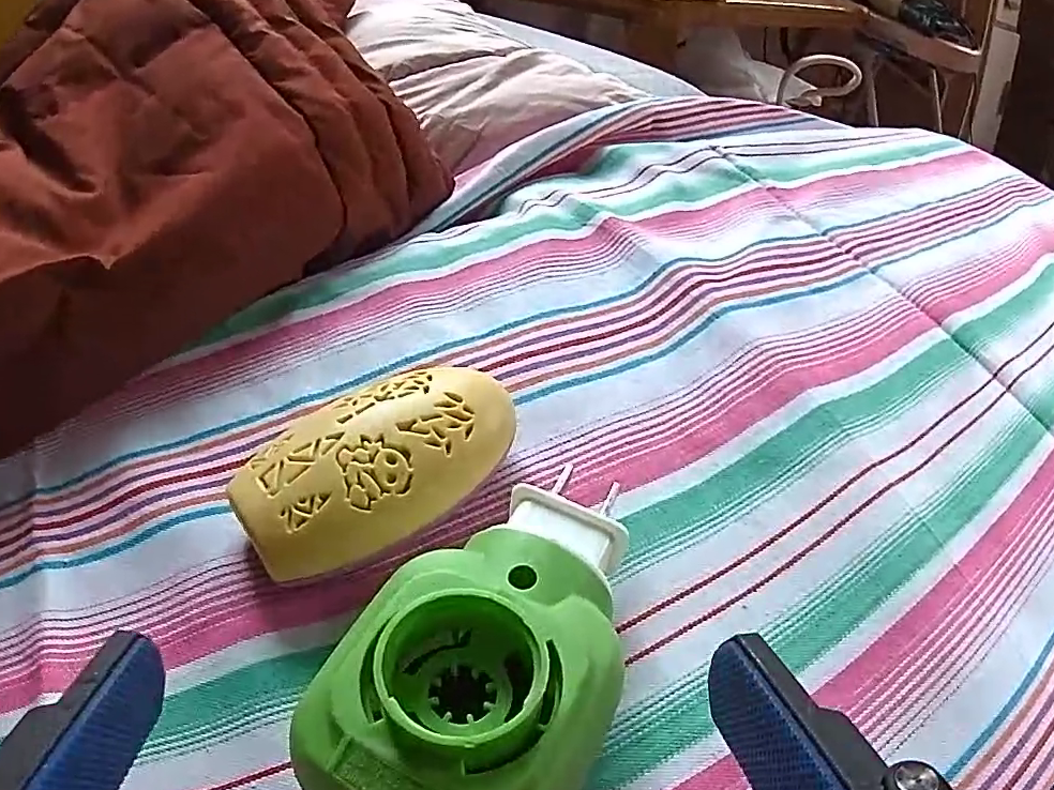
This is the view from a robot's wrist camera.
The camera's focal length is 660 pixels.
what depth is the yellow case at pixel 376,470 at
14.5 cm.
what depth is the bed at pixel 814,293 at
21.6 cm.
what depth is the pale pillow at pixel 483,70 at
34.5 cm.
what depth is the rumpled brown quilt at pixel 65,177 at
20.4 cm.
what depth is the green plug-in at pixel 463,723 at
9.6 cm.
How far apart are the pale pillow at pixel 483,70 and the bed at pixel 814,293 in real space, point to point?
23.8 cm.
